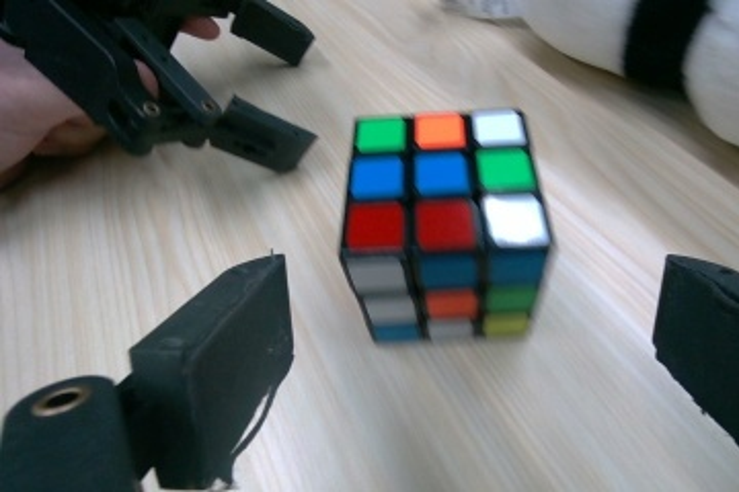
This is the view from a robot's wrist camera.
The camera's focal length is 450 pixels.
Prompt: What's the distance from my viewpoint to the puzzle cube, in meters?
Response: 0.120 m

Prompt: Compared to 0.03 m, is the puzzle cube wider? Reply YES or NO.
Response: YES

